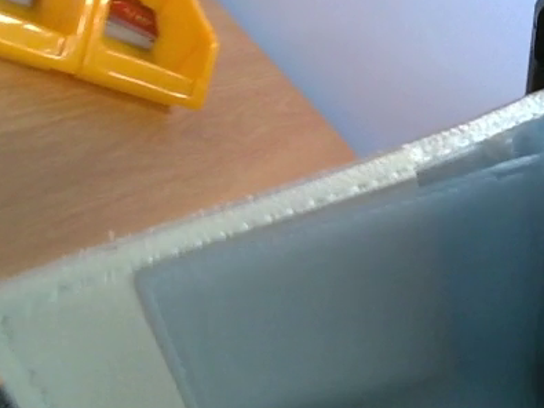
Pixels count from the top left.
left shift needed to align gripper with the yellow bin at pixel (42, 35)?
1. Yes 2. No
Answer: 1
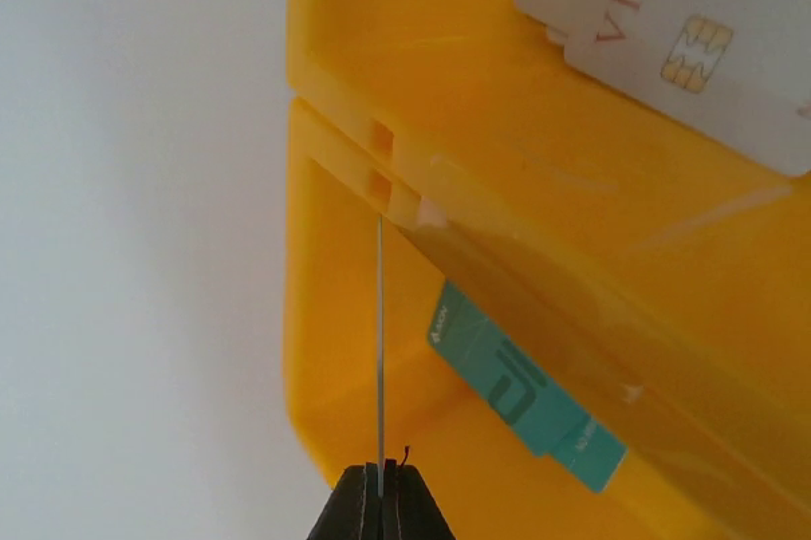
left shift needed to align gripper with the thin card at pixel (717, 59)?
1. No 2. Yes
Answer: 1
